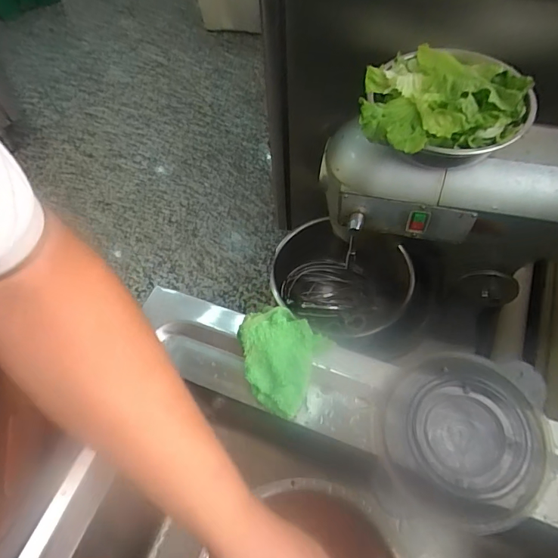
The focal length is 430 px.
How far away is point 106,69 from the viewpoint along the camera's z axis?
7.246 feet

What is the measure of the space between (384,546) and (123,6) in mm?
2816

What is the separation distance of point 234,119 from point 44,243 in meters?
1.763

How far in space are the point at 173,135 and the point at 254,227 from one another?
0.635 m

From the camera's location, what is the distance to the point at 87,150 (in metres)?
1.864

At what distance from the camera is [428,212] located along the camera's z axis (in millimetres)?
723

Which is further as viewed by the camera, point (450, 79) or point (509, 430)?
point (450, 79)

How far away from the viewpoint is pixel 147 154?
6.010 ft

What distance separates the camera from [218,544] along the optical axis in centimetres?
30.1

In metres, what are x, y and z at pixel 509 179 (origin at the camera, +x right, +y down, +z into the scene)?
(0.361, -0.156, 0.670)

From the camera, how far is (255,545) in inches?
12.16

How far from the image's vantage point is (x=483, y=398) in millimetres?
461

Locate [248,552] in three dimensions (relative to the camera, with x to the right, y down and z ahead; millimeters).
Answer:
(-22, 194, 304)

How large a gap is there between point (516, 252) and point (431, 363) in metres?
0.424

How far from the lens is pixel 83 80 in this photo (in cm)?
209.9

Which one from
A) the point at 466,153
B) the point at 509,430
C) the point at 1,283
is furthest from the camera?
the point at 466,153

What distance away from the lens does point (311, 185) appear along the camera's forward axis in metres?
1.500

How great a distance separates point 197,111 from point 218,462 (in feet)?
6.147

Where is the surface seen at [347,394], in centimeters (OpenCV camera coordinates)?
(7.9, 13.3, 49.2)

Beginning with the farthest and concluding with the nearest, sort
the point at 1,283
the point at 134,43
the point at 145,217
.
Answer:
the point at 134,43 > the point at 145,217 > the point at 1,283

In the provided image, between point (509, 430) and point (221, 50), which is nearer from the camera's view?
point (509, 430)

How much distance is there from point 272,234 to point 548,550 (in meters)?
1.194

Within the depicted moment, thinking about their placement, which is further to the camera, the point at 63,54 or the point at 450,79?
the point at 63,54
